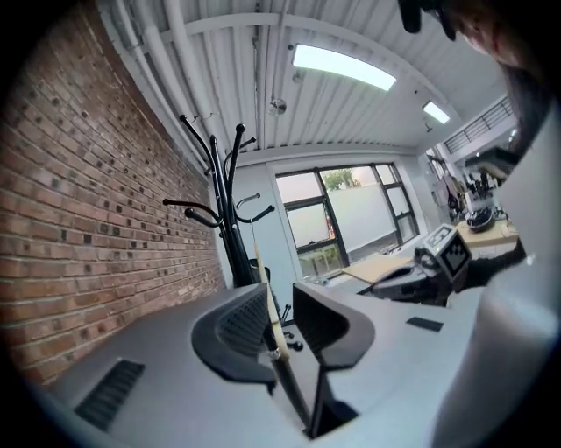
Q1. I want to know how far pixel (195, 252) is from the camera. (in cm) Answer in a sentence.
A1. Looking through the camera, pixel (195, 252) is about 118.9 cm away.

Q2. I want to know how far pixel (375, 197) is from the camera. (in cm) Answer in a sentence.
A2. Looking through the camera, pixel (375, 197) is about 272.6 cm away.

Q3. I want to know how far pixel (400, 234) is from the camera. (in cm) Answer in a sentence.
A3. Looking through the camera, pixel (400, 234) is about 256.1 cm away.

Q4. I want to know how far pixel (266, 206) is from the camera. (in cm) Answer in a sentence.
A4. Looking through the camera, pixel (266, 206) is about 208.5 cm away.

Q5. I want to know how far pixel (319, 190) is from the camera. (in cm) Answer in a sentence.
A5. Looking through the camera, pixel (319, 190) is about 258.3 cm away.

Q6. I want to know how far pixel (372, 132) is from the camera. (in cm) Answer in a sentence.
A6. Looking through the camera, pixel (372, 132) is about 213.0 cm away.

